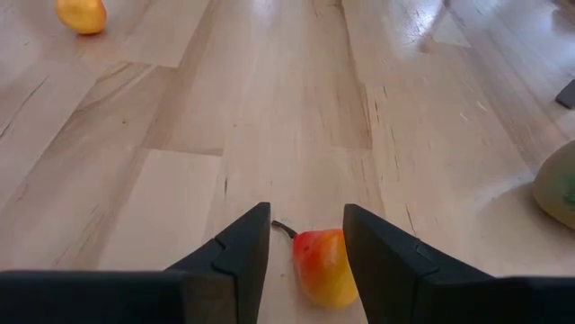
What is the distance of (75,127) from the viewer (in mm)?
168

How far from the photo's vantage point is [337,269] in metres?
0.111

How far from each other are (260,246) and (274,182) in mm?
83

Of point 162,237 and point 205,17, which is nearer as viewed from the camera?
point 162,237

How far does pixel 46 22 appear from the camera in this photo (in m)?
0.228

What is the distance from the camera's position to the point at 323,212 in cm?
15.4

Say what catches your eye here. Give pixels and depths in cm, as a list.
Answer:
- small red-orange pear [324, 265]: 11.2 cm

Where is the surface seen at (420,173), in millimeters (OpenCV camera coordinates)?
(85, 6, 181)

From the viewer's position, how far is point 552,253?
158 millimetres

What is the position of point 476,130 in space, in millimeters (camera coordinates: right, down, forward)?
(142, -25, 215)

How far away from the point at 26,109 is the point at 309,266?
0.612ft

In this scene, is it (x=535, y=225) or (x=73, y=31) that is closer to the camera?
(x=535, y=225)

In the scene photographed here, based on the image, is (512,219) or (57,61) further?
(57,61)

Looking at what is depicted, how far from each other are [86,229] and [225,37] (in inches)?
7.29

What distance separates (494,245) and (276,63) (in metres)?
0.190

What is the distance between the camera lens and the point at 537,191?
0.168 m

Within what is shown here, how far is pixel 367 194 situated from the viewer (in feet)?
0.543

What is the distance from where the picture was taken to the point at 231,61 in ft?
0.747
